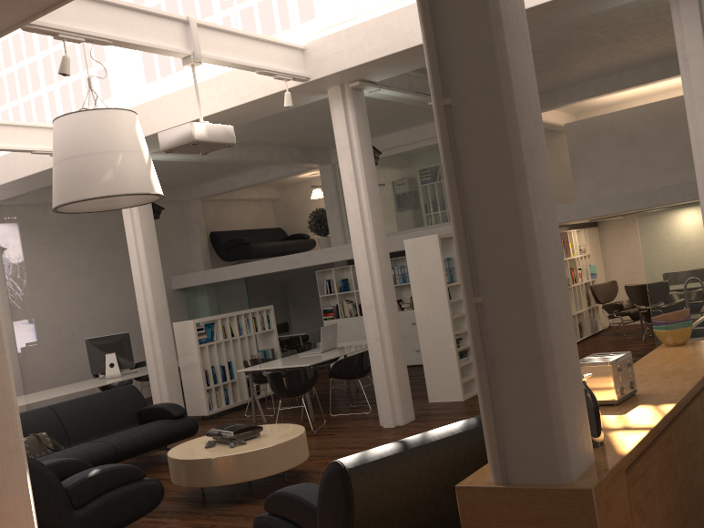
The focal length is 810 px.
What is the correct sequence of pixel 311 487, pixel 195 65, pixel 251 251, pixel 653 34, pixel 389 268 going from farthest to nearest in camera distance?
pixel 251 251 → pixel 653 34 → pixel 389 268 → pixel 195 65 → pixel 311 487

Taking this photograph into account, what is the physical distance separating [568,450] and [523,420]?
24 centimetres

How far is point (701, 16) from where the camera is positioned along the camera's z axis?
9.08 meters

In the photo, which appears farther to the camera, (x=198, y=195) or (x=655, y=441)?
(x=198, y=195)

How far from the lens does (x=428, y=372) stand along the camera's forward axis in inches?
519

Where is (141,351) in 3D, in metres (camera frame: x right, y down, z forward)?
(-5.36, 2.24, 20.44)

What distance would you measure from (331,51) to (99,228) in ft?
36.1

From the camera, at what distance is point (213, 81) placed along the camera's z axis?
39.6ft

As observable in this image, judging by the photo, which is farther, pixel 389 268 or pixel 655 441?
pixel 389 268

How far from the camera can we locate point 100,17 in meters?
8.24

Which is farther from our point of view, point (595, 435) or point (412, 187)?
point (412, 187)

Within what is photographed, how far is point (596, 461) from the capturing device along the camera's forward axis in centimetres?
400

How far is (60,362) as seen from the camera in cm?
1844

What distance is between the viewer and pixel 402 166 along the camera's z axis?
18.7 meters

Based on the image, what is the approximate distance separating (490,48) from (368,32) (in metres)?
7.13

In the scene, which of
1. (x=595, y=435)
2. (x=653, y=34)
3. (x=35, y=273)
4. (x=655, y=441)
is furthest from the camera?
(x=35, y=273)

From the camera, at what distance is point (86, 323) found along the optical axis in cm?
1920

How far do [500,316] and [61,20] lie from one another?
593 centimetres

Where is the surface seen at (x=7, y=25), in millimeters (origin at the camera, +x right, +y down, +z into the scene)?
(-3121, -2165, 7349)

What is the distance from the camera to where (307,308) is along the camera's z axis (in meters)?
25.3

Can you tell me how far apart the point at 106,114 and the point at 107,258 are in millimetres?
10766

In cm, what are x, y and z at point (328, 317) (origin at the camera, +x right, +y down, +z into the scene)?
(-57, 128, 1940)

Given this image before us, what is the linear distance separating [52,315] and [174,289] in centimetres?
390
